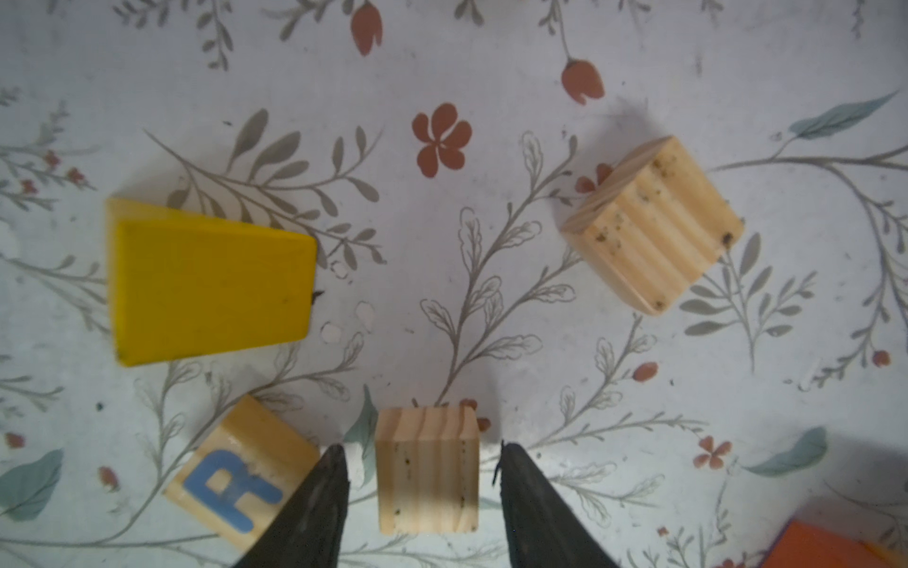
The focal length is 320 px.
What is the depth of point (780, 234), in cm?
9.3
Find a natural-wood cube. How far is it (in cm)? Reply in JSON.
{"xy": [427, 440], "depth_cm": 8.5}
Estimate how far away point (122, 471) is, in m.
0.105
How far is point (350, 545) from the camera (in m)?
0.112
